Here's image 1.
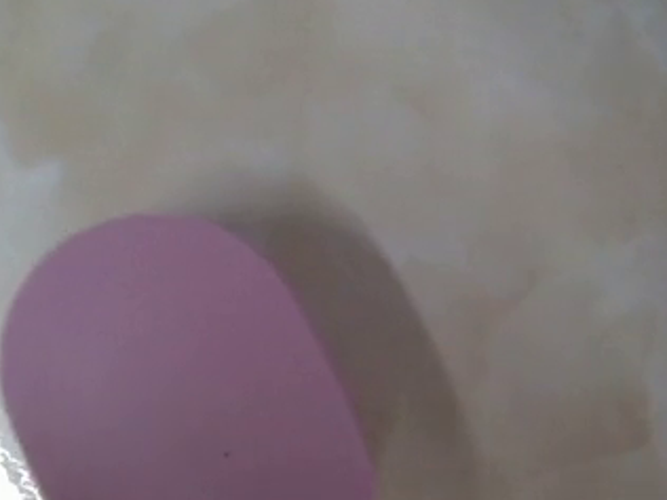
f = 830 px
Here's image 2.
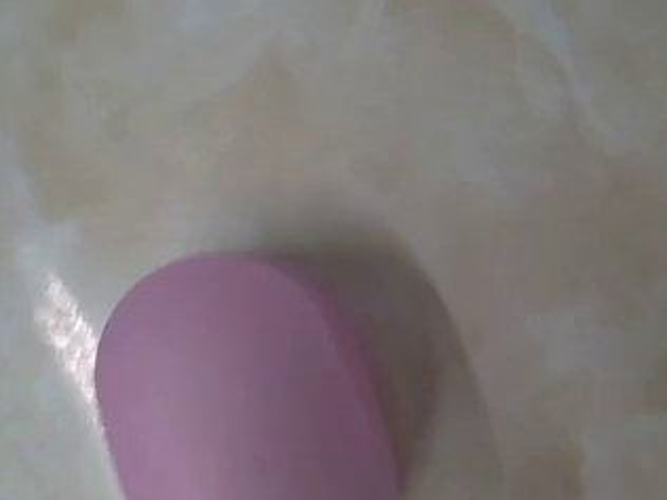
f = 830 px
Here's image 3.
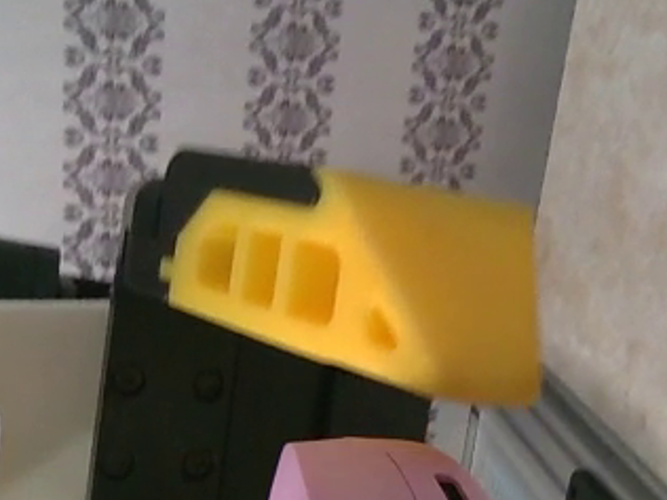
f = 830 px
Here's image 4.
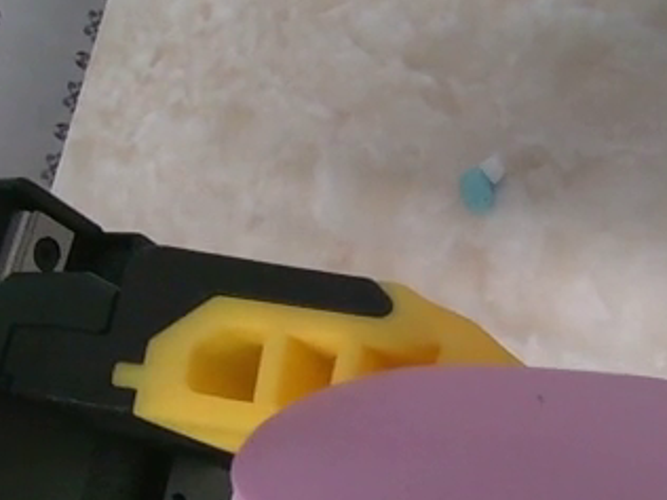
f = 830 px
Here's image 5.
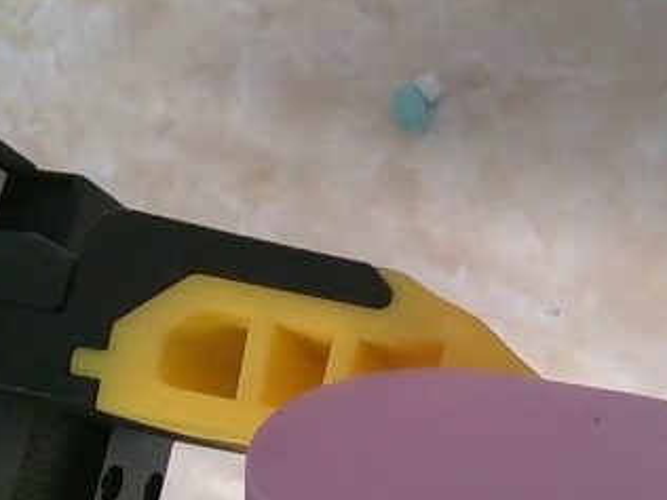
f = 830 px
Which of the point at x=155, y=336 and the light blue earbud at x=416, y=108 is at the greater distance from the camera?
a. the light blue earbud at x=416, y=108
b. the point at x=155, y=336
a. the light blue earbud at x=416, y=108
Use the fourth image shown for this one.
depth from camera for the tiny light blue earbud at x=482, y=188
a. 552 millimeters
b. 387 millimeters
b. 387 millimeters
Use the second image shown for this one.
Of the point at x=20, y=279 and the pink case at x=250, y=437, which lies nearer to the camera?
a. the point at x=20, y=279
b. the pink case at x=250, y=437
b. the pink case at x=250, y=437
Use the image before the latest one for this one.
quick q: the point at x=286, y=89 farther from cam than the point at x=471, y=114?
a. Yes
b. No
a. Yes
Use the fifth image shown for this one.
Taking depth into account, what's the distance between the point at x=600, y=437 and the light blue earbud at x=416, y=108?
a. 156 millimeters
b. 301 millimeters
b. 301 millimeters
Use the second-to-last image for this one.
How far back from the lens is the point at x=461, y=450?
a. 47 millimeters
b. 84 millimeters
b. 84 millimeters
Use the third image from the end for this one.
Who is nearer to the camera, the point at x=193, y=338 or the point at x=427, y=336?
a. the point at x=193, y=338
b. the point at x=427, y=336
b. the point at x=427, y=336
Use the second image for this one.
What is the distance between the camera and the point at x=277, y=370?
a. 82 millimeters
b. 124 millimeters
b. 124 millimeters
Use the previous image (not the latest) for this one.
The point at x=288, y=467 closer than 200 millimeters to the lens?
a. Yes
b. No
a. Yes
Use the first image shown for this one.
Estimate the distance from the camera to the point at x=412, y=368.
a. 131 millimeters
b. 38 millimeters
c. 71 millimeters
a. 131 millimeters
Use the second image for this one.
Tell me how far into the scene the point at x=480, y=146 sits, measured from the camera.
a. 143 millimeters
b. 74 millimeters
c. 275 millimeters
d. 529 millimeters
a. 143 millimeters
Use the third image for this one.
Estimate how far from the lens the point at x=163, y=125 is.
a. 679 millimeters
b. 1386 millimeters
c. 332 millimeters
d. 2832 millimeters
a. 679 millimeters
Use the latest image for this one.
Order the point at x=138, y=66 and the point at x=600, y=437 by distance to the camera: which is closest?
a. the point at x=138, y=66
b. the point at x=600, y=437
b. the point at x=600, y=437
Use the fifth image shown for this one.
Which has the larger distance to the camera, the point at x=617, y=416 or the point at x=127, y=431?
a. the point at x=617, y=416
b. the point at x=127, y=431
b. the point at x=127, y=431
